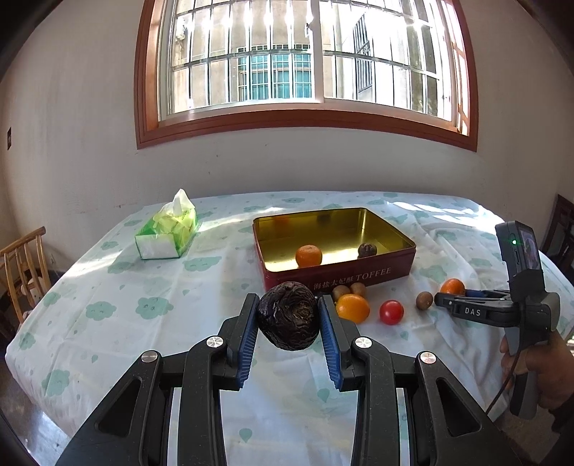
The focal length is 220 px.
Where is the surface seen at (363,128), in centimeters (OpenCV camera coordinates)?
(28.0, -42.6, 70.4)

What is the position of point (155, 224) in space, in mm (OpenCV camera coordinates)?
(-251, -35, 362)

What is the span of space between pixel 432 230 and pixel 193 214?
1.812 feet

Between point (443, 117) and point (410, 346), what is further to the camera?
point (443, 117)

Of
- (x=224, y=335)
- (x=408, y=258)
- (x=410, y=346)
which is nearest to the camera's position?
(x=224, y=335)

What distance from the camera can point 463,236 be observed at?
42.6 cm

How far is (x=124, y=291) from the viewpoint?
283 mm

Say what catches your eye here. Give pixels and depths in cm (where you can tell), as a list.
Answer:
- wooden chair (25, 272)
- green tissue pack (166, 229): 36.3 cm
- dark wrinkled fruit (288, 317): 10.2 cm
- red toffee tin (337, 277): 27.7 cm

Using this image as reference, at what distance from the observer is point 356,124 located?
70.0 centimetres

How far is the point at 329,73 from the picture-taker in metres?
0.776

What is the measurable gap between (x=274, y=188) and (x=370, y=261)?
0.614 metres

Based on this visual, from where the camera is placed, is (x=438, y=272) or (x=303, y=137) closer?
(x=438, y=272)

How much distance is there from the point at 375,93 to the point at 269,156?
0.636 m

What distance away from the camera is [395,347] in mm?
203

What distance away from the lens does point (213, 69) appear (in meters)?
0.759

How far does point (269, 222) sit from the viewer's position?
41.2 centimetres

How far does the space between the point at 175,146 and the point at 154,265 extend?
606 millimetres

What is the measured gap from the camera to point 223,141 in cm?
73.8
